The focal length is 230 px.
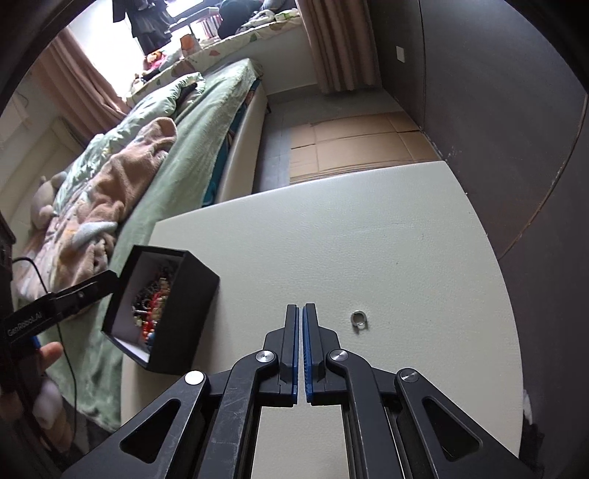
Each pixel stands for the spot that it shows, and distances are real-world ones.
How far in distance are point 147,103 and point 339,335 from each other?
100.1 centimetres

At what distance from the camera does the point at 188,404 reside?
5.2 centimetres

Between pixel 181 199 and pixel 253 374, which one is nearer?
pixel 253 374

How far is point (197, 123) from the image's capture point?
0.527 meters

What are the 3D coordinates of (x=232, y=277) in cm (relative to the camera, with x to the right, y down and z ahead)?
(-6.8, 2.5, 22.9)

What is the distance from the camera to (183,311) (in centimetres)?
18.4

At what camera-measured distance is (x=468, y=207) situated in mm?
186

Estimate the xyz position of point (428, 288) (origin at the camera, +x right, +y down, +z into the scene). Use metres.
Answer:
(0.110, 0.029, 0.167)

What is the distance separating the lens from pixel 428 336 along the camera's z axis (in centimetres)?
14.9

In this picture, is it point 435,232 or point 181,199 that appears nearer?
point 435,232

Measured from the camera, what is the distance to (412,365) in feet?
0.469

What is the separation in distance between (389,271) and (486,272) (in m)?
0.096

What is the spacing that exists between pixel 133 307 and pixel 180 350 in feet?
0.321

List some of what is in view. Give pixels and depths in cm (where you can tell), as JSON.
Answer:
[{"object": "bare white table", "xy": [368, 240], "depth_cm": 20.6}, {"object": "small silver ring", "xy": [359, 318]}]

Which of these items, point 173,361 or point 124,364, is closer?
point 173,361

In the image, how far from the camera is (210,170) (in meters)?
0.521

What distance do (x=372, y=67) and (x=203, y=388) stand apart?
5.443ft

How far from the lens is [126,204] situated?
0.364m
